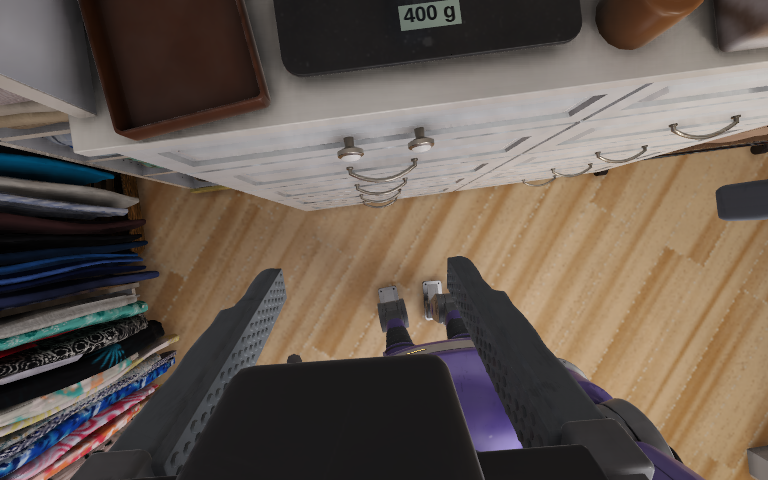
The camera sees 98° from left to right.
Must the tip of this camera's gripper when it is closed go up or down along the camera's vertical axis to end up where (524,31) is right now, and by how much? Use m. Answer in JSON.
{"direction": "up", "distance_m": 0.224}

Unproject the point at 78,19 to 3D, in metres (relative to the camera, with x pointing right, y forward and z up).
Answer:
(-0.310, 0.339, 0.224)

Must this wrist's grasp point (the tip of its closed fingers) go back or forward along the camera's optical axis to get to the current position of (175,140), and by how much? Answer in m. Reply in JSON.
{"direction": "forward", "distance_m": 0.183}

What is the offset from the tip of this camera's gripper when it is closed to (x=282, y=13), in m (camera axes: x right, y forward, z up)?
(-0.090, 0.157, 0.239)

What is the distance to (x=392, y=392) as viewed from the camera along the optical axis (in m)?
0.04

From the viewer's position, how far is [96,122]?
13.63 inches

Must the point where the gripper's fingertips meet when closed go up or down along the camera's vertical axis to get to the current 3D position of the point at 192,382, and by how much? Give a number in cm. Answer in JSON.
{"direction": "down", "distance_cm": 2.0}

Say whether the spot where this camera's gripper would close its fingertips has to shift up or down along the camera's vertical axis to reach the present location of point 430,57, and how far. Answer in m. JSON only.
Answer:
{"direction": "up", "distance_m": 0.198}

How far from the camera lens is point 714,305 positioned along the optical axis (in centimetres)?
155.2

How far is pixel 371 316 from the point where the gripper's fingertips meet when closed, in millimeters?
1397

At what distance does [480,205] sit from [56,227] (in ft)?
4.99

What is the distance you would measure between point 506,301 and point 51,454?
1.25m

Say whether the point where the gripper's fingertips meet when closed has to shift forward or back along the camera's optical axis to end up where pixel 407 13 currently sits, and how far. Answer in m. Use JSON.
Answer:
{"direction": "forward", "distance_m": 0.158}

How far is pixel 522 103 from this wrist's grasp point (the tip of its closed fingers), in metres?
0.35

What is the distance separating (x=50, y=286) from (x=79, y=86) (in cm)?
101.0

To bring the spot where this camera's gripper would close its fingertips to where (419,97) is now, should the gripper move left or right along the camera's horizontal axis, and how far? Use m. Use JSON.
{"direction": "right", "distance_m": 0.046}

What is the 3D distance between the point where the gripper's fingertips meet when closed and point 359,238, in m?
1.35

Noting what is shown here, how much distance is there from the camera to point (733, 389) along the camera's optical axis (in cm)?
156.2

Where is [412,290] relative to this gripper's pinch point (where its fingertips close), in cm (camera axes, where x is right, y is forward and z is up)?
(13.9, 135.7, -21.2)

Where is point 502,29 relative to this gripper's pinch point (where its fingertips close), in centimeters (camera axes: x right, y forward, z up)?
(12.5, 16.1, 22.6)
